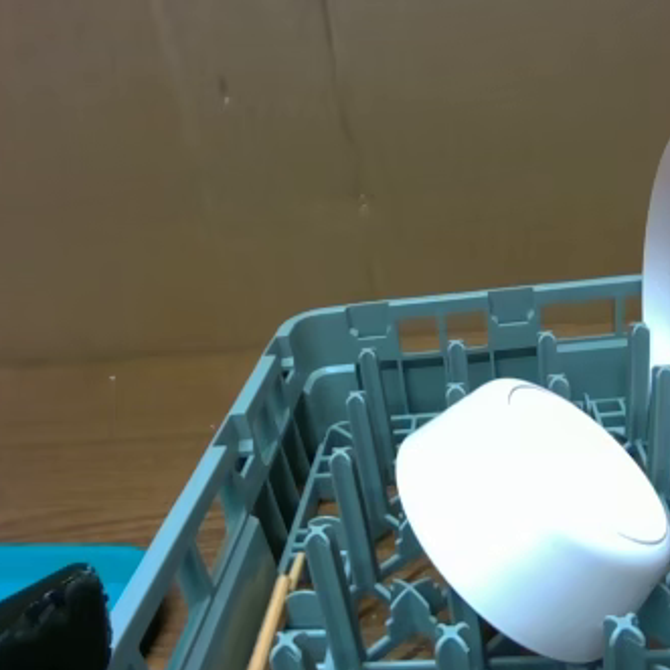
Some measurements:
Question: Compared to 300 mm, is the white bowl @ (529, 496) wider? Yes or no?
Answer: no

